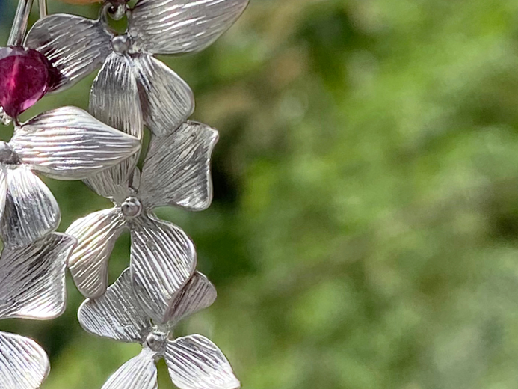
Work out how long the textured silver petal @ (70, 144) is. Measure in inches. Leave out the unit. 0.5
How far away does the textured silver petal @ (70, 144) sit from the point where this was shot (inches)? Leave out the unit. 4.8
camera to the silver flower @ (2, 172) distance pls
Measure in inches. Leave out the unit. 4.9
Next, the distance between the textured silver petal @ (70, 144) and the silver flower @ (2, 172). Measure in inches. Leave out the unit. 0.3
